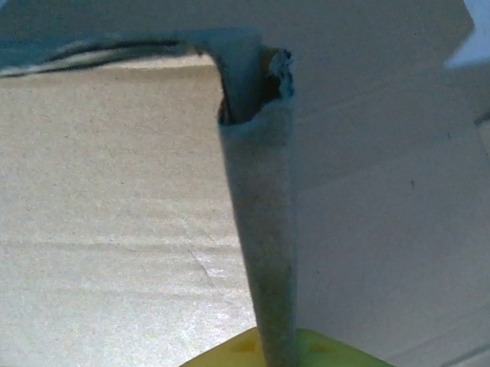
Q1. How far to the left or right of where the gripper is pointing is the shallow brown cardboard box at (110, 274)? (in inches)
A1. 3.8 to the left

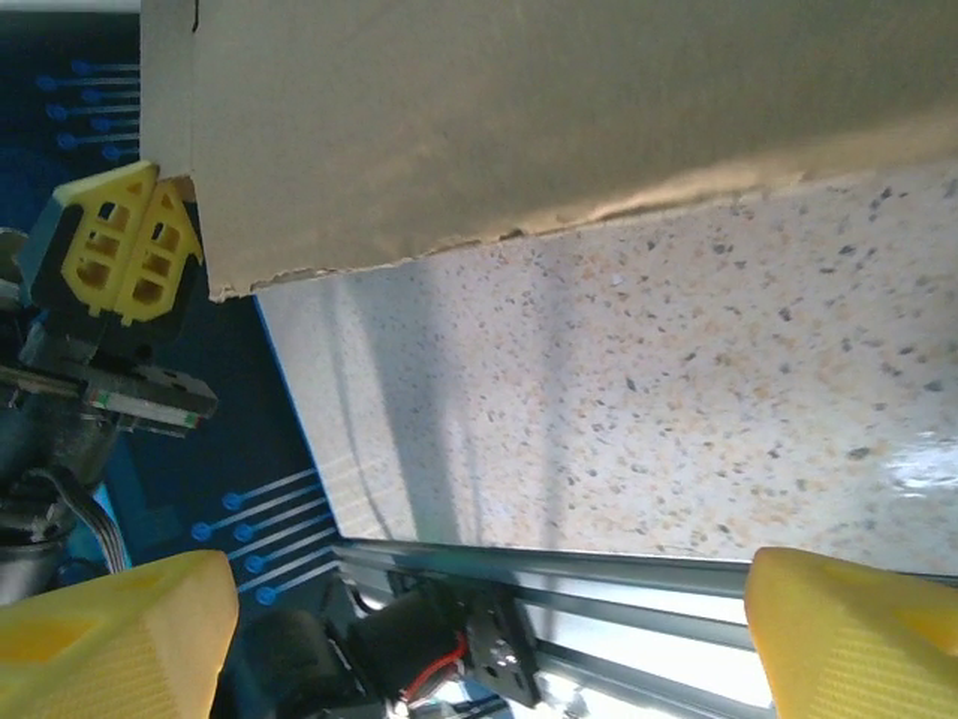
Q2. How far to the left or right of where the gripper is pointing is the shallow brown cardboard box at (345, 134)? (in inches)
A2. 1.4 to the left

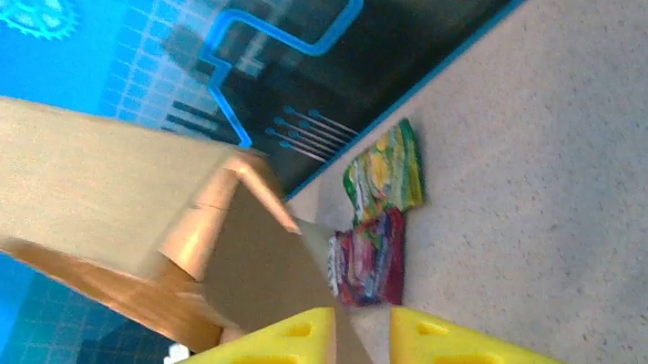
Q3. How far to the left or right of where the gripper is pointing is the cardboard at (168, 227)? (in inches)
A3. 2.4 to the left

